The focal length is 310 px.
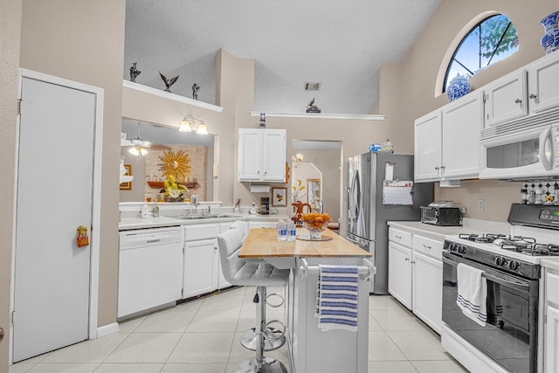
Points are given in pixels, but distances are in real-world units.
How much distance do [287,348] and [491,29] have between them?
3.80 metres

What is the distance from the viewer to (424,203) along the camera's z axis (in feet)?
12.4

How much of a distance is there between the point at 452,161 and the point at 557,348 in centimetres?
184

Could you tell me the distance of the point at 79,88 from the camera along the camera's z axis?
7.94 feet

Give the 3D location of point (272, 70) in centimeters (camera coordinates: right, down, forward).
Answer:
(-13, -207, 546)

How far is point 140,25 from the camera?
4484 mm

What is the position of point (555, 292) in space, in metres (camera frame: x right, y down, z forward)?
(1.36, 0.52, 1.51)

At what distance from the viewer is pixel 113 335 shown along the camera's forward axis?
8.56 feet

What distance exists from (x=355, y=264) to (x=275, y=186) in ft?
10.8

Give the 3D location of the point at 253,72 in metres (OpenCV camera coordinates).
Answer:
(-0.43, -1.89, 5.11)

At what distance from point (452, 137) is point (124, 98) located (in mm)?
3587

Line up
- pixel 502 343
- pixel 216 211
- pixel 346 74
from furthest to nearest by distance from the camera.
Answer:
pixel 346 74, pixel 216 211, pixel 502 343

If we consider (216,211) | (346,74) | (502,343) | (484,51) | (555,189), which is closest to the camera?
(502,343)

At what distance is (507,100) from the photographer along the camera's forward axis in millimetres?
2256

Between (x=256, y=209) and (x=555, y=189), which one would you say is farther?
(x=256, y=209)

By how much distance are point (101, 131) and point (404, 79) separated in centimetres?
450

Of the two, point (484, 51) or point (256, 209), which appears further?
point (256, 209)

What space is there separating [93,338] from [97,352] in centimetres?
25

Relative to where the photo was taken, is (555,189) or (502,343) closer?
(502,343)

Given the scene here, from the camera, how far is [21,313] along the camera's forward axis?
7.07 feet

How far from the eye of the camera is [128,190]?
733cm

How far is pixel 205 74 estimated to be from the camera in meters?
5.48

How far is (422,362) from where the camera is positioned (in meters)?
2.26
